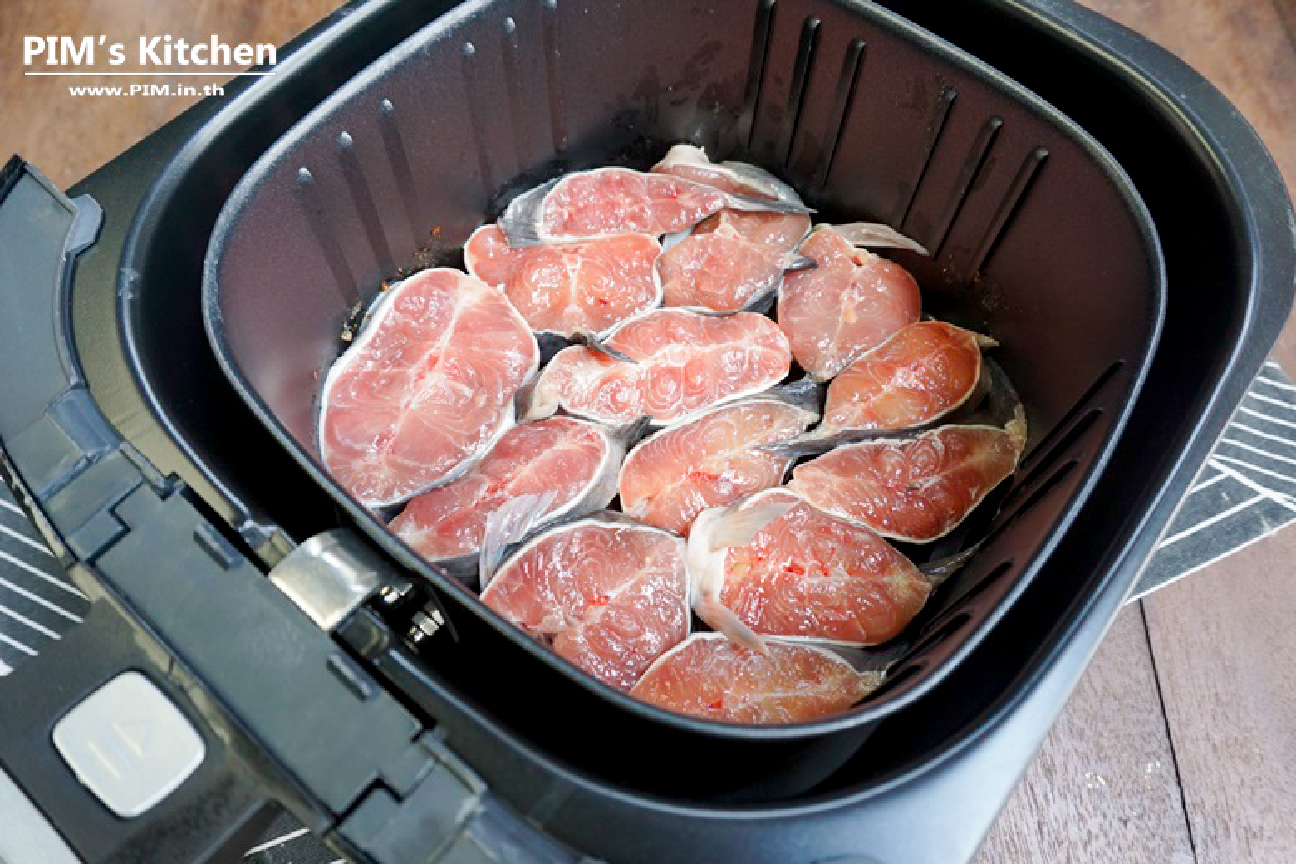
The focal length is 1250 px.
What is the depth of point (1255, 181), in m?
0.337
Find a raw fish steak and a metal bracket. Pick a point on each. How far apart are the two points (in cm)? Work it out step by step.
Raw fish steak: pixel (617, 205), depth ≈ 41.5 cm
Metal bracket: pixel (331, 575), depth ≈ 27.7 cm
Gap across the image ≈ 12.3 cm
Depth gap = 41.5 - 27.7 = 13.8 cm
Total distance = √(gap across the image² + depth gap²) = √(12.3² + 13.8²) = 18.5 cm
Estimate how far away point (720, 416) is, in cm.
38.6
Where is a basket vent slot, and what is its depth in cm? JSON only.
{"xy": [841, 107], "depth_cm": 39.2}
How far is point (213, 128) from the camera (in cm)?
34.0
